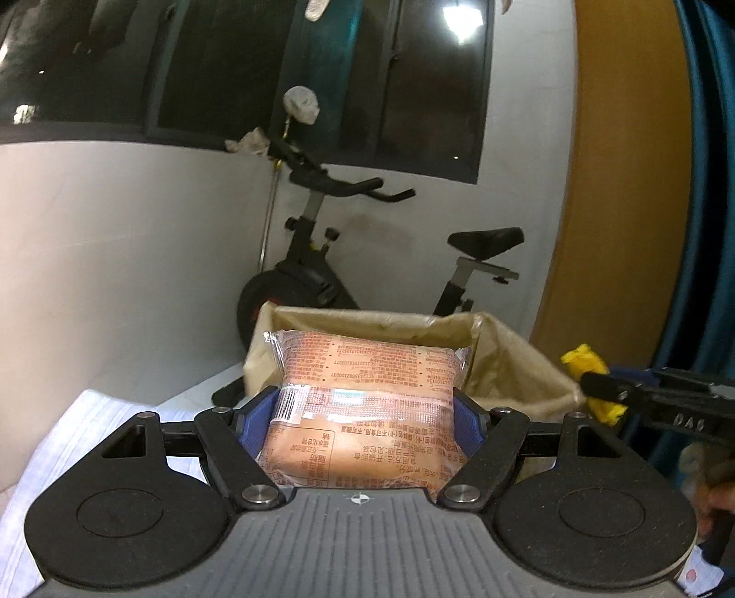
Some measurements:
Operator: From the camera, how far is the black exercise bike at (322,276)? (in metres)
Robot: Approx. 1.239 metres
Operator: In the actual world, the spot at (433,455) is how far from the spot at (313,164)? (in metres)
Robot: Approx. 1.273 metres
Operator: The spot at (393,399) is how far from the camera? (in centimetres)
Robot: Approx. 13.0 centimetres
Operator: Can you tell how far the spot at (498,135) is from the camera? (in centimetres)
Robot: Approx. 112.8 centimetres
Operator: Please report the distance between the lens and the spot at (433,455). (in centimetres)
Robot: Approx. 11.7 centimetres
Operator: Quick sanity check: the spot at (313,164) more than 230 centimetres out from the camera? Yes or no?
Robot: No
